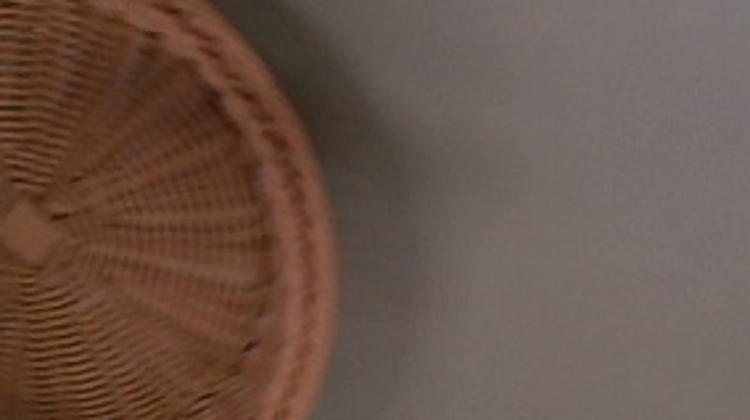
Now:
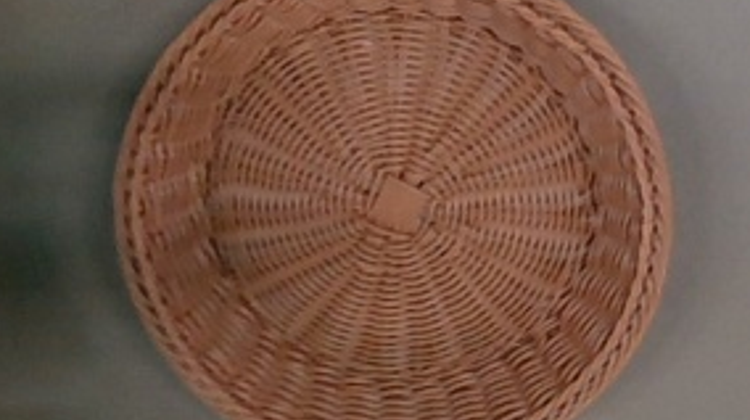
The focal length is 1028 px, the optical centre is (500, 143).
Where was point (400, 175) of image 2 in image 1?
[37, 198]
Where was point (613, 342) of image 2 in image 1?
out of view
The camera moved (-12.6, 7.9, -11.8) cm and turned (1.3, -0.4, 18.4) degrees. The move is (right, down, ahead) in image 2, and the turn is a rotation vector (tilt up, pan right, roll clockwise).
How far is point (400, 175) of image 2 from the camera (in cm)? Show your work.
Same point in image 1: (37, 198)
Lens distortion: small
Corrected for the turn = (37, 198) rotated by (-1.3, 0.4, -18.4) degrees = (89, 363)
Disparity in x = 89 - 400 = -311 px
Pixels from centre = 89 - 500 = -411 px
Depth = (focal length · move right - pixels from centre · move ahead) / disparity = (1028 · (-12.6) - (-411) · (-11.8)) / (-311) = (-12952.8 - 4849.8) / (-311) = -17802.6 / (-311) = 57.2 cm
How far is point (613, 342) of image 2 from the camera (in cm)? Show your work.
Same point in image 1: out of view, so can't triangulate
Depth ≈ 55.4 cm
